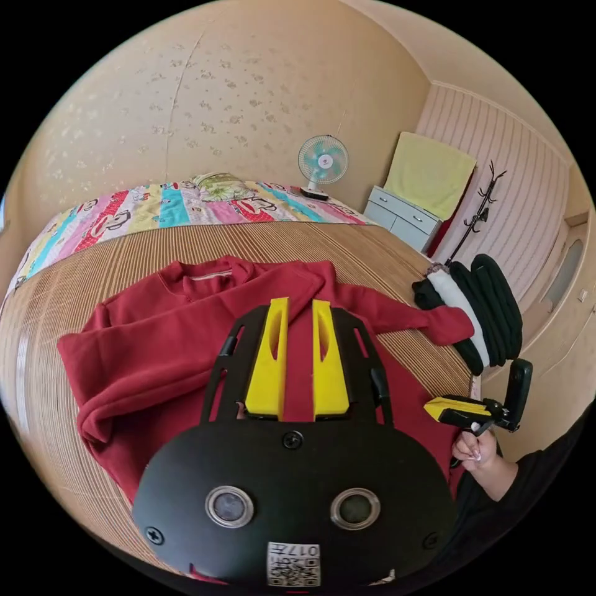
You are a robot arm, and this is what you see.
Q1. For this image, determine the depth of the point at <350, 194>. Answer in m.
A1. 2.25

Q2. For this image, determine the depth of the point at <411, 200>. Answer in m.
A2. 2.05

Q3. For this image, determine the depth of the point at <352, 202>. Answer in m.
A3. 2.38

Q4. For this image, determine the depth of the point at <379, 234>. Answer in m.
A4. 1.21

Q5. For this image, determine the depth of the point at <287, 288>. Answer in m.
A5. 0.45

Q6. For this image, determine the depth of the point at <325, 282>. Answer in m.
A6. 0.47

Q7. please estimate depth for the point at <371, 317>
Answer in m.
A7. 0.47

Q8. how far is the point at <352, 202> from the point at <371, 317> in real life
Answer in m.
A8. 2.58

